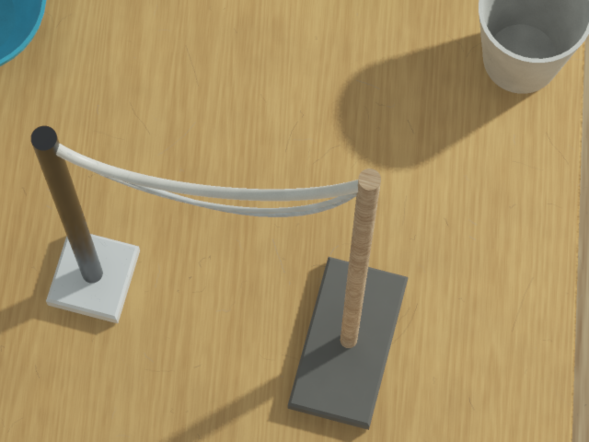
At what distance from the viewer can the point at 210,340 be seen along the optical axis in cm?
138.6

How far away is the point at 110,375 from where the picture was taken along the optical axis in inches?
54.26

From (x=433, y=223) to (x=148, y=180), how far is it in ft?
1.116

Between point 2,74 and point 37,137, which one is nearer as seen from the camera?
point 37,137

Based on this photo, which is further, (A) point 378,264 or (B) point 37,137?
(A) point 378,264

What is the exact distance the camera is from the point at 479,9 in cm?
136.3

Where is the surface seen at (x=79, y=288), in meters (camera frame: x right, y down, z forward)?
(-0.155, 0.049, 1.382)

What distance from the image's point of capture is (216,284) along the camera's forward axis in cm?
139.8

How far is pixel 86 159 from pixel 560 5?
44.2cm

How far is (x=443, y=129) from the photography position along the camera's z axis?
1.435 metres

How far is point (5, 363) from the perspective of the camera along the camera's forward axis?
4.529 feet

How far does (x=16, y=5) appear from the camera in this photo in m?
1.457

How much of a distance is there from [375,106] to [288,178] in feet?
0.284

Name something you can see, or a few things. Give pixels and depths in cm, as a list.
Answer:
- cup (530,39): 145.2 cm

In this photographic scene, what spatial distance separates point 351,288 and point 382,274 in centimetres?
17.0

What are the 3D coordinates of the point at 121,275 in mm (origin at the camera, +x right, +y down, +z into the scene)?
(-126, 40, 1385)

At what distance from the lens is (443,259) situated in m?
1.405
